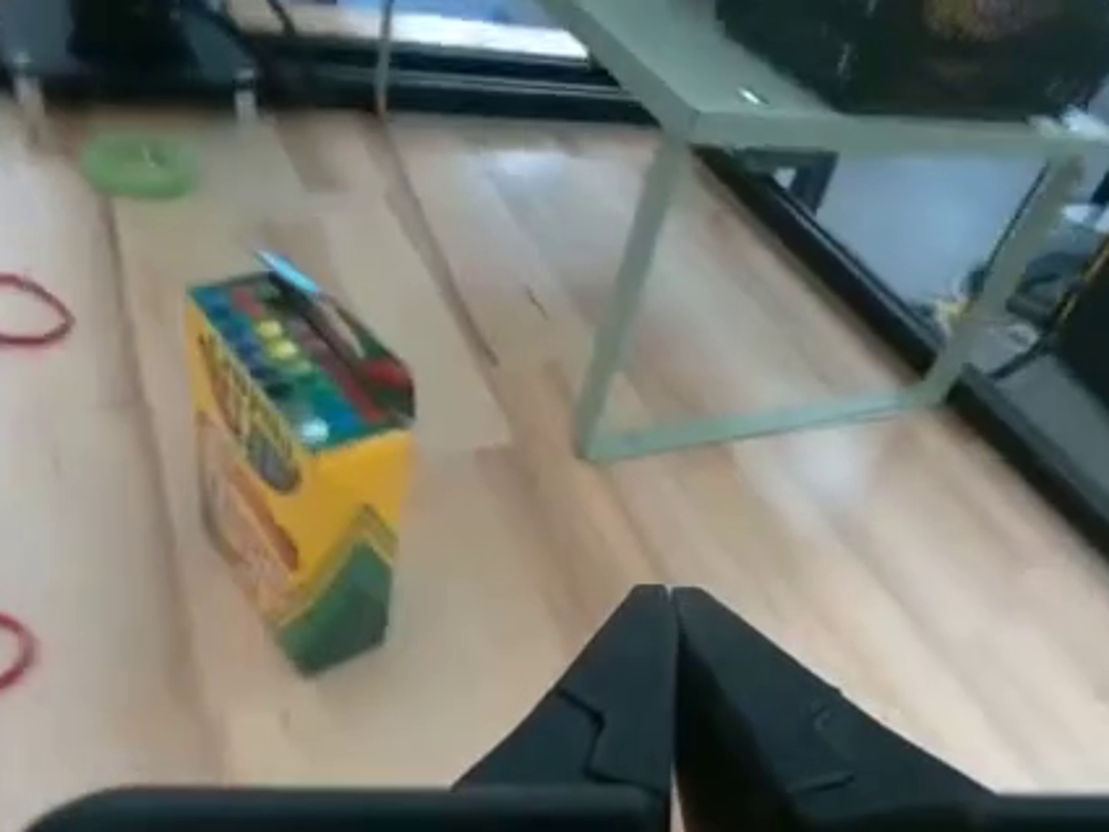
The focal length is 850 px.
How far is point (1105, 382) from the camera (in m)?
2.195
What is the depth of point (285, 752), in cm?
24.1
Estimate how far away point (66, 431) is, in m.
0.302
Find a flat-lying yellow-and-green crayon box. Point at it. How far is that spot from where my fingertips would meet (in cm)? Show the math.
Where the fingertips would meet: at (684, 619), depth ≈ 10.9 cm
Flat-lying yellow-and-green crayon box: at (298, 379), depth ≈ 20.9 cm
Forward = object depth − fingertip depth = 20.9 − 10.9 = 10.0 cm
Right of the fingertips ≈ -8.5 cm
Down from the fingertips ≈ -4.2 cm
Distance = √(forward² + right² + down²) = √(10.0² + (-8.5)² + (-4.2)²) = 13.8 cm
